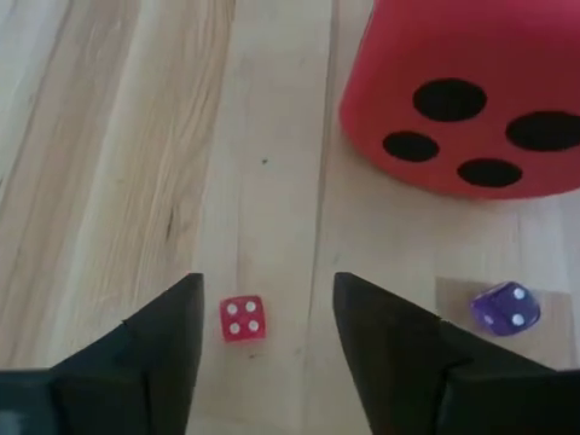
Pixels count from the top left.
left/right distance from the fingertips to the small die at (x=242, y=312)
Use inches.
Just about 0.3 inches left.
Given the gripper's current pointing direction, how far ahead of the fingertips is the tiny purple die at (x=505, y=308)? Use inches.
Roughly 0.4 inches ahead of the tips.
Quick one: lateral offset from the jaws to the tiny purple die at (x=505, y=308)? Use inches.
From here, 2.9 inches right.
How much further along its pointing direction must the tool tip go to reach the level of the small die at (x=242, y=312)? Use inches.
Approx. 0.4 inches.
